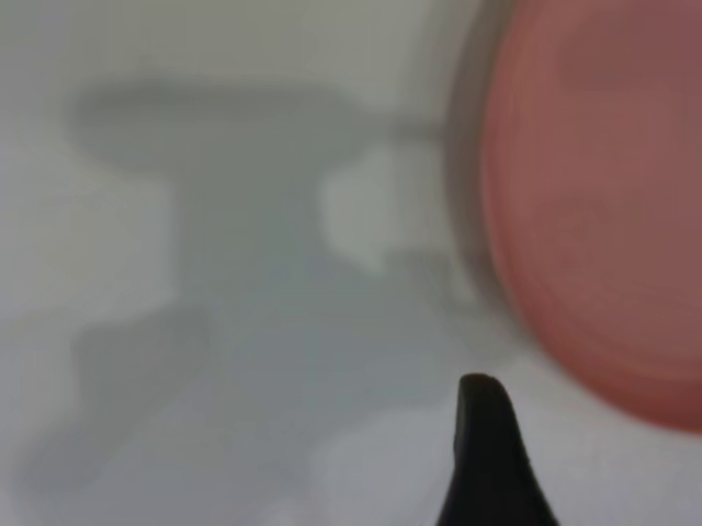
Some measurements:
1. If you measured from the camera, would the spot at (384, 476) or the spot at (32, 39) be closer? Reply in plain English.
The spot at (32, 39), by the look of it.
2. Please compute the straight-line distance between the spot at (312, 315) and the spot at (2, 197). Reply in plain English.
10.0cm
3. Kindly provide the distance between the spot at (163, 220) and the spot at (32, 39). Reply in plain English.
Around 6.4cm.
